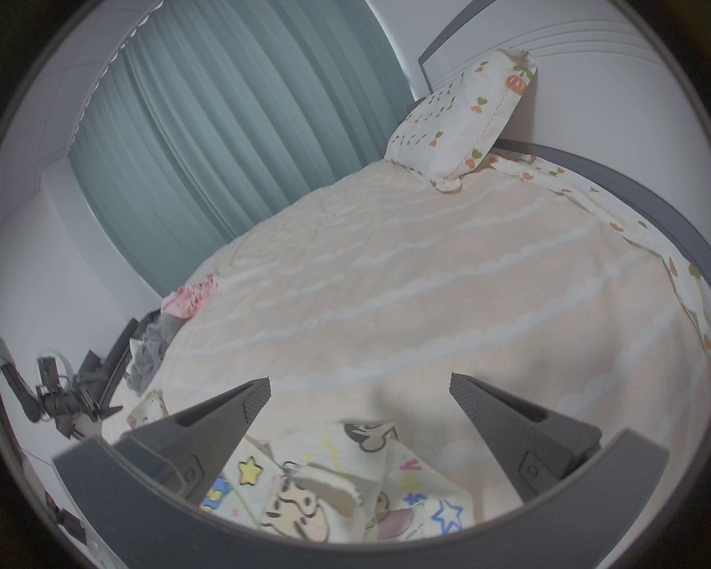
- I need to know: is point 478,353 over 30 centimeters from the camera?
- No.
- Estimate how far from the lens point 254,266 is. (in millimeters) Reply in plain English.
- In camera coordinates, point 254,266 has a depth of 502 millimeters.
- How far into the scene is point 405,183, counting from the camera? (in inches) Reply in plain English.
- Point 405,183 is at a depth of 18.0 inches.
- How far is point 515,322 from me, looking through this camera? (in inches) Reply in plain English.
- Seen from the camera, point 515,322 lies at a depth of 4.9 inches.
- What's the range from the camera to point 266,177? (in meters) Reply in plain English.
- Seen from the camera, point 266,177 lies at a depth of 1.202 meters.
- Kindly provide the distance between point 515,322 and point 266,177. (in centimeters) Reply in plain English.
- A string stretched from point 515,322 to point 266,177 would measure 154.5 centimeters.
